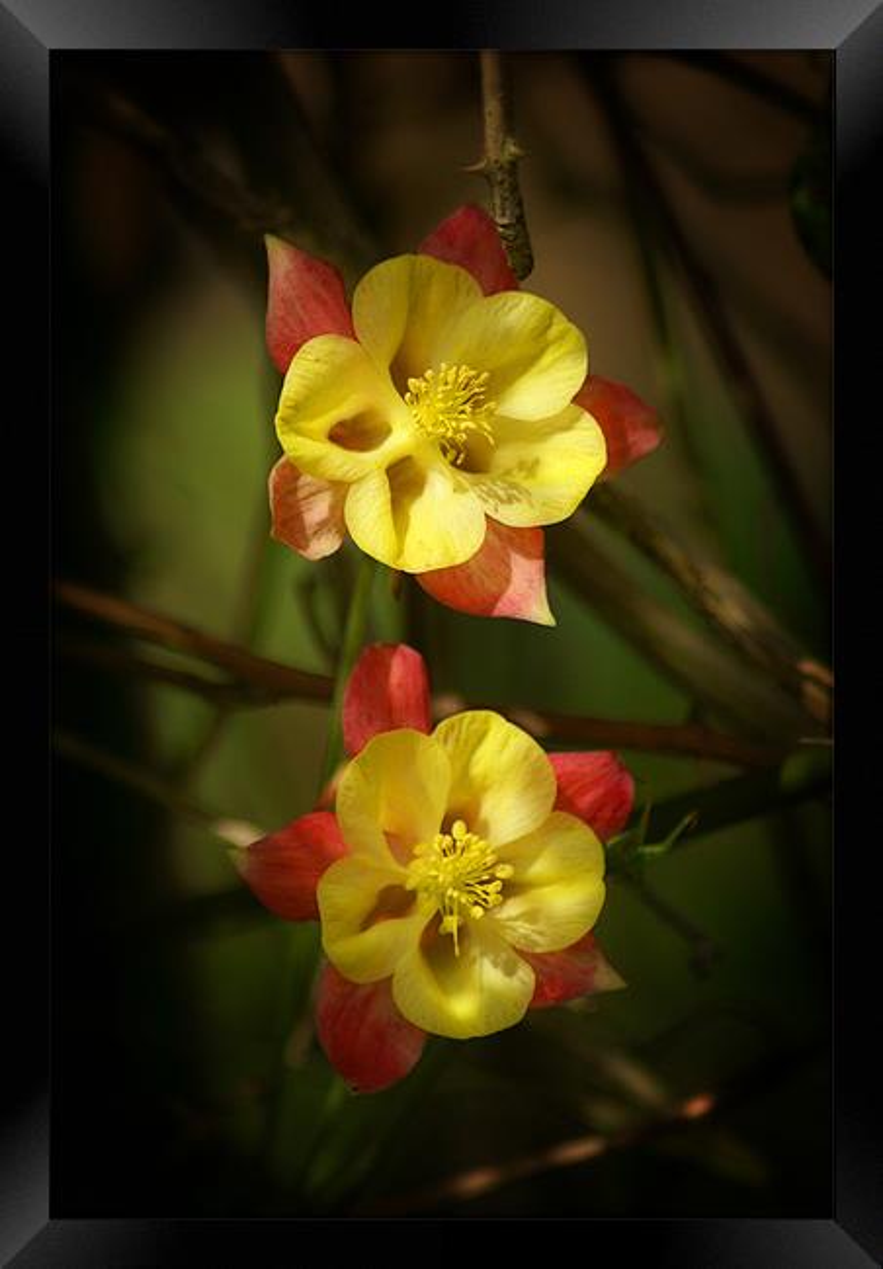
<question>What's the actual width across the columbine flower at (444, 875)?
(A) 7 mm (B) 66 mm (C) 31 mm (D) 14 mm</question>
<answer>B</answer>
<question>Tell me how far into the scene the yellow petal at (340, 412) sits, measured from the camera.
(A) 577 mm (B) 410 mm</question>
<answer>B</answer>
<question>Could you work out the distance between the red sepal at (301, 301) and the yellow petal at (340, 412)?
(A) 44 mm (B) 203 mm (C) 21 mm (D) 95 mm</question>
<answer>C</answer>
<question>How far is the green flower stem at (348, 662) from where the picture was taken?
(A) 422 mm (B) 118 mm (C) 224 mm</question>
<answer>A</answer>
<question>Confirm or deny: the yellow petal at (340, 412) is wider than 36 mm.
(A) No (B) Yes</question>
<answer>A</answer>
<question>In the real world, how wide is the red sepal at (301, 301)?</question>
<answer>13 mm</answer>
